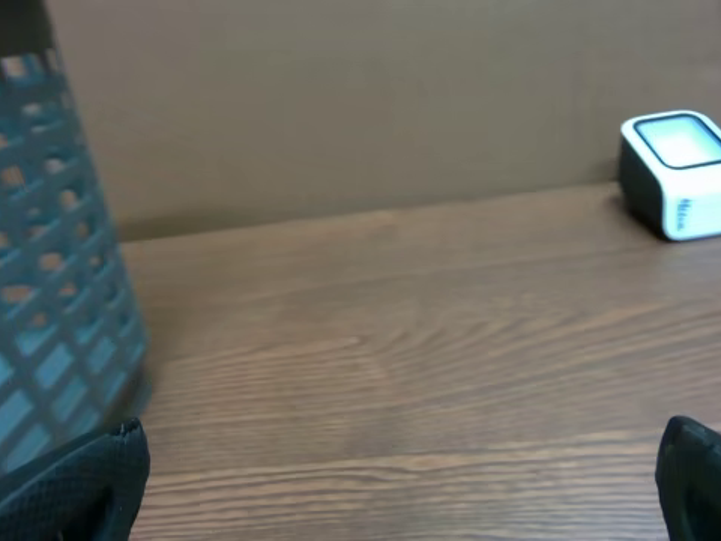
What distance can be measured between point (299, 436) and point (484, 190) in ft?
1.34

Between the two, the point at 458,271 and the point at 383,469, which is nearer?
the point at 383,469

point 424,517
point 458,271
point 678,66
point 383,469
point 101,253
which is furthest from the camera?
point 678,66

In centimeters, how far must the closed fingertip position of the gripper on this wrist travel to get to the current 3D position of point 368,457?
21.9

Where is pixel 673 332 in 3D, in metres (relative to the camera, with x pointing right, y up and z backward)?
(0.229, -0.046, -0.339)

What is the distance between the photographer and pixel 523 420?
0.30 metres

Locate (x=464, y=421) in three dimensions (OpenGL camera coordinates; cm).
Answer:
(6.7, -9.7, -30.9)

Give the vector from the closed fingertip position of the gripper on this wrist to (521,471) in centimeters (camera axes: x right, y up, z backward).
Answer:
(8.6, -8.0, -17.5)

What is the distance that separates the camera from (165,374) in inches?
16.05

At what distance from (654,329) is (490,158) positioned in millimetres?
309

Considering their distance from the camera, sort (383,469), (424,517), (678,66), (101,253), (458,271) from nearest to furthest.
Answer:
(424,517) < (383,469) < (101,253) < (458,271) < (678,66)

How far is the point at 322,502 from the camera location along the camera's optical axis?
277 mm

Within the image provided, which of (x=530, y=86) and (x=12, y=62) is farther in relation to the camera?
(x=530, y=86)

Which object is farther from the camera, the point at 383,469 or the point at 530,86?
the point at 530,86

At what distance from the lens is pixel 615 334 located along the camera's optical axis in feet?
1.15

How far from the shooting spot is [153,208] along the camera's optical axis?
680 millimetres

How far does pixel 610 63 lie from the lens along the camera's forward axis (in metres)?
0.52

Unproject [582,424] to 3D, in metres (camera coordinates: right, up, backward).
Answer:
(0.136, -0.095, -0.289)

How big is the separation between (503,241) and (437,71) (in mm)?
210

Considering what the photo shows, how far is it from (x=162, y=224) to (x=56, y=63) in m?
0.41

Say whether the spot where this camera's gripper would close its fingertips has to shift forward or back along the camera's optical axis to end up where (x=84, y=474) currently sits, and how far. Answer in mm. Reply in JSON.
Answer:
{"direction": "back", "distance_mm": 20}

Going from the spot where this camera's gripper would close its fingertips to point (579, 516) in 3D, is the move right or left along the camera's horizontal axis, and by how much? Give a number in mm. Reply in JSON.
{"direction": "right", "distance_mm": 106}

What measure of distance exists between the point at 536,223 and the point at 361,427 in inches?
12.71

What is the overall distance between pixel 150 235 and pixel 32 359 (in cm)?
46.7

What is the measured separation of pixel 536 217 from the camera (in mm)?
537

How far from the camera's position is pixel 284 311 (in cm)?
46.0

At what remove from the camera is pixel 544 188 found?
600mm
